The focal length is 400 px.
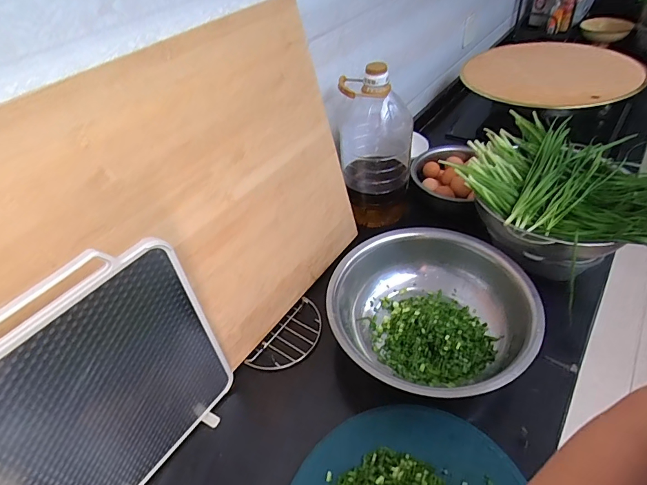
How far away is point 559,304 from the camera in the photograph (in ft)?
2.358

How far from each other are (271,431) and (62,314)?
39.5cm

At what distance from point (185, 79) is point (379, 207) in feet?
1.729

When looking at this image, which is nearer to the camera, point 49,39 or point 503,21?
point 49,39

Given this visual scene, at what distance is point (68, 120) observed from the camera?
43.6cm

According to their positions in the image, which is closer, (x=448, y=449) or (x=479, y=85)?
(x=448, y=449)

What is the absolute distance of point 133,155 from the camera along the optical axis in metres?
0.500

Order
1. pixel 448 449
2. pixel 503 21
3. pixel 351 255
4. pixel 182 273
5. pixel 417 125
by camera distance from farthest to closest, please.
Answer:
pixel 503 21
pixel 417 125
pixel 351 255
pixel 448 449
pixel 182 273

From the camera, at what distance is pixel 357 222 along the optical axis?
961 mm

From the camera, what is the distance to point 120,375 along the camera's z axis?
48.3 cm

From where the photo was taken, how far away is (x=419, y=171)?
1.012m

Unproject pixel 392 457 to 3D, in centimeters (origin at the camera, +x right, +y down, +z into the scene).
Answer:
(9.9, 30.8, 57.3)

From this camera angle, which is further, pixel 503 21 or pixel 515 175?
pixel 503 21

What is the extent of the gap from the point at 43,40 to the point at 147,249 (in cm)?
24.1

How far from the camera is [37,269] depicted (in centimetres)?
43.8

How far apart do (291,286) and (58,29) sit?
0.526 m

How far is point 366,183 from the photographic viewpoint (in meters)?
0.907

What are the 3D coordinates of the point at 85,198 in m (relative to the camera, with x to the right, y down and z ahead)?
(-0.277, -0.052, 0.464)

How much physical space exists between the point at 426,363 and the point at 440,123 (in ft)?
2.794

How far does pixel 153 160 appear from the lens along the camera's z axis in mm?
523

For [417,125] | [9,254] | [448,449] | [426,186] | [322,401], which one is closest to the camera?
[9,254]

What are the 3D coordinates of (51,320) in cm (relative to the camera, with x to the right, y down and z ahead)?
(-26.4, 7.6, 38.7)

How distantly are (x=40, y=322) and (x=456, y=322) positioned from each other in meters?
0.620
